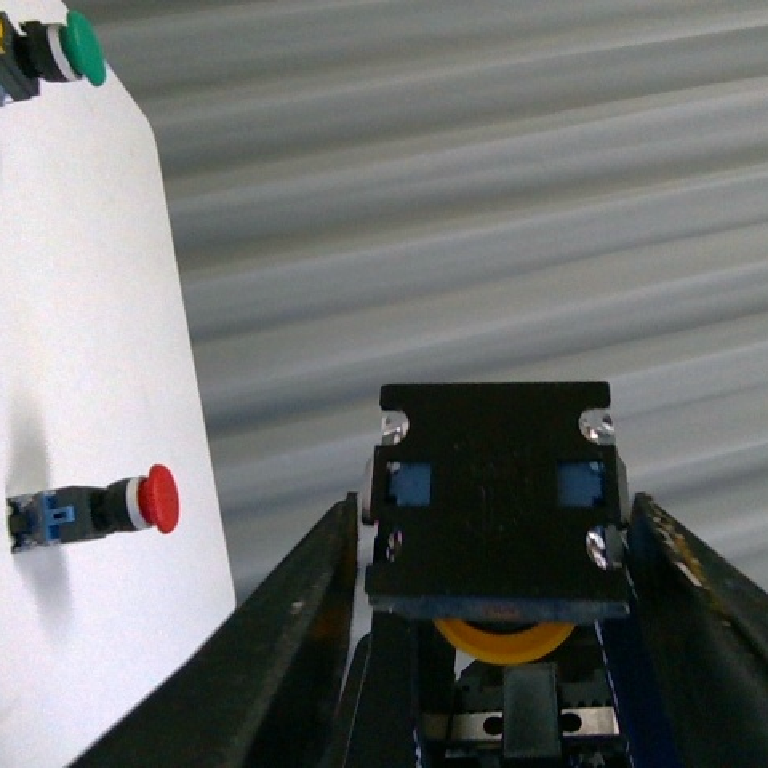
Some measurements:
What distance is the red-capped button near <159, 492> from the camera at, in centimeters? Just the number.
Answer:
34.1
Measure the red-capped button near <159, 492> for me, longest side. I need it in centimeters. Just the number.
Answer:
3.5
